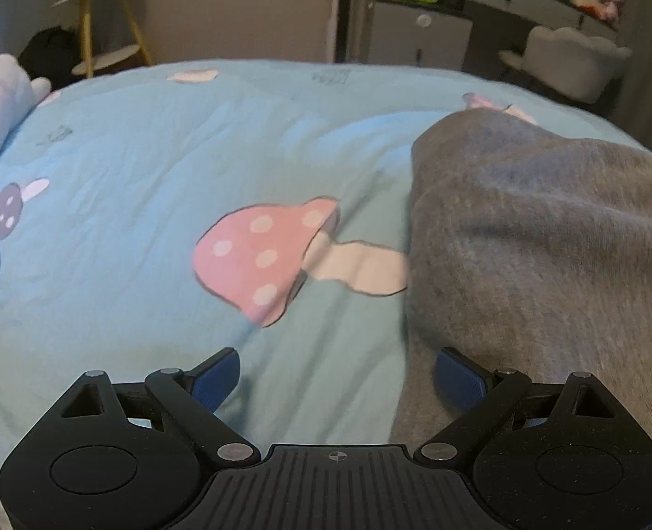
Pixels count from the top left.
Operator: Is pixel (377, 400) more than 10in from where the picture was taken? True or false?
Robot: false
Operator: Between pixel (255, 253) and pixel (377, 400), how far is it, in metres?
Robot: about 0.121m
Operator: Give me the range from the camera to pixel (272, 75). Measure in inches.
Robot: about 16.5in
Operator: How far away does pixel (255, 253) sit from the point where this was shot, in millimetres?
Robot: about 228mm
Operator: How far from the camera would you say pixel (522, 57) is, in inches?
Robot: about 41.5in
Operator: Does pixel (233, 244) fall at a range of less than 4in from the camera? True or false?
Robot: false
